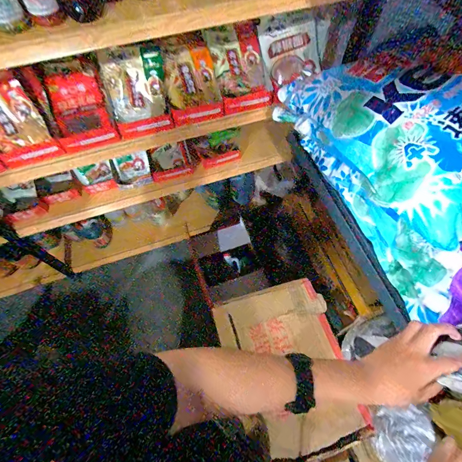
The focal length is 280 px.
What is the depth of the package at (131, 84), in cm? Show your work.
Endpoints: (127, 46), (140, 120)
Physical size ≈ 21.1 cm
Apparent size = sqrt((140 - 127)^2 + (120 - 46)^2) = 75 px
Depth = focal length * physical size / apparent size = 280 * 21.1 / 75 = 78.8 cm
